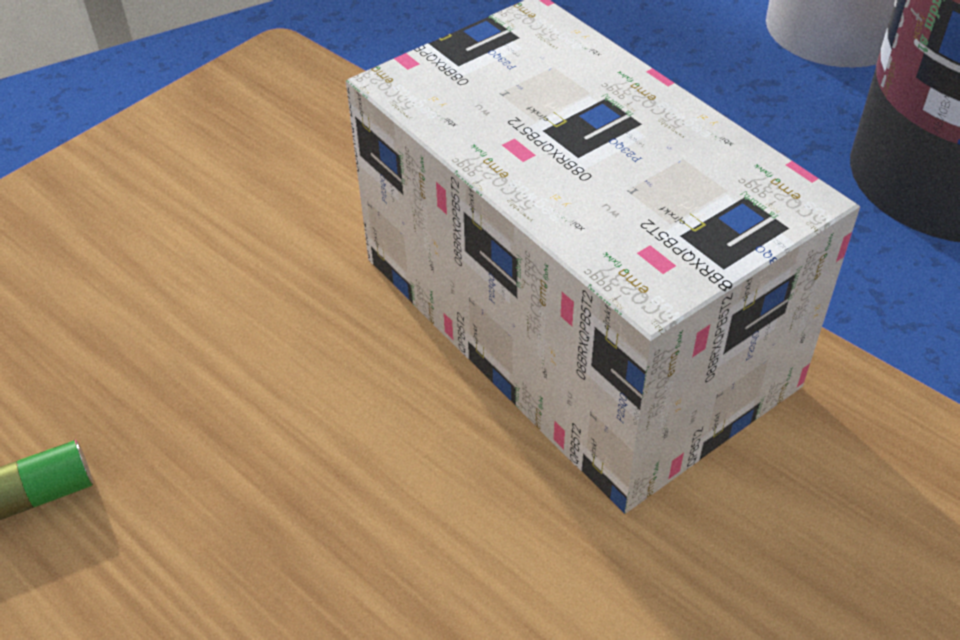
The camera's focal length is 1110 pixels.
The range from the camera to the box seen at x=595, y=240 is 28.2cm.
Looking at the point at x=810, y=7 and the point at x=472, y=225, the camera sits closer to the point at x=472, y=225.
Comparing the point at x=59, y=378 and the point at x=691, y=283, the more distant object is the point at x=59, y=378.
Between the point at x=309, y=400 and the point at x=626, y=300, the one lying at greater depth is the point at x=309, y=400.
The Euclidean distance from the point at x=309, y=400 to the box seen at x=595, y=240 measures 11.3cm.
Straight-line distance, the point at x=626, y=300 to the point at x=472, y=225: 5.8cm.
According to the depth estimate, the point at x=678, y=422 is 30.0cm from the camera.
